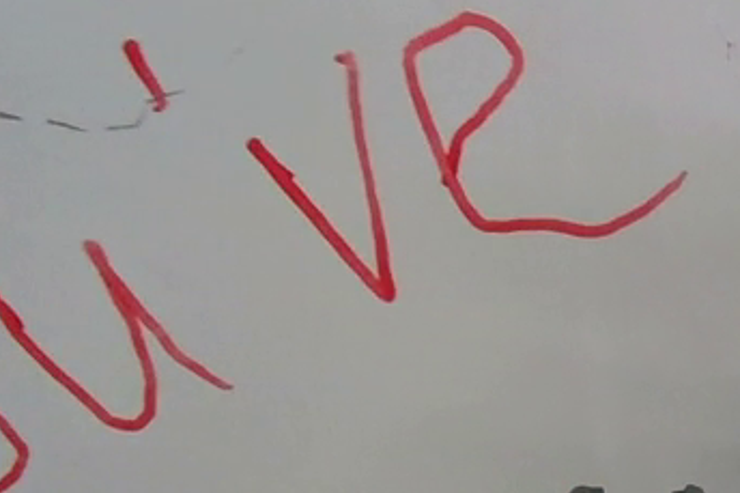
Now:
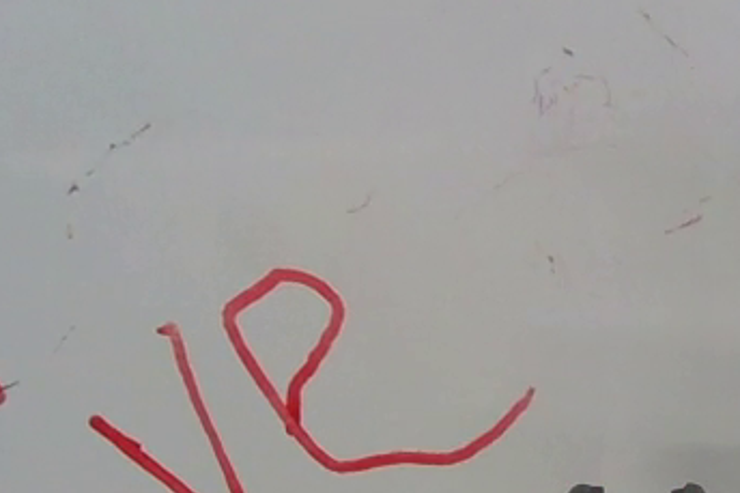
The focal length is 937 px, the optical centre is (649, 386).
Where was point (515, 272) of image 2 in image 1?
[688, 45]
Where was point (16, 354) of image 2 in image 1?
[185, 59]
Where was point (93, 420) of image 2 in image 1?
[251, 143]
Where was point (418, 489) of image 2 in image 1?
[555, 252]
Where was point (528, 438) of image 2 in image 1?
[667, 212]
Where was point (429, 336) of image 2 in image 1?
[596, 98]
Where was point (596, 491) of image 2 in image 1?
on the gripper
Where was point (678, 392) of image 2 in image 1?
out of view
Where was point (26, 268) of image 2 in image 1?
out of view
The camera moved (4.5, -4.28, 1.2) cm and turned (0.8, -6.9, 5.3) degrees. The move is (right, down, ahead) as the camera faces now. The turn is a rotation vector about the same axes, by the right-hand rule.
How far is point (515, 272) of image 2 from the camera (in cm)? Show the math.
In image 1: (688, 45)
Lens distortion: small
With the camera's turn undone = (688, 45) rotated by (-0.8, 6.9, -5.3) degrees = (770, 49)
Shift in x = 770 − 515 = 255 px
Pixels from centre = 770 − 649 = 121 px
Depth = (focal length × move right − pixels from centre × move ahead) ÷ shift = (937 × 4.5 − 121 × 1.2) ÷ 255 = (4216.5 − 145.2) ÷ 255 = 4071.3 ÷ 255 = 16.0 cm
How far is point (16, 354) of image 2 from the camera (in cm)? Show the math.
In image 1: (185, 59)
Lens distortion: too large to triangulate
Estimated depth ≈ 16.3 cm
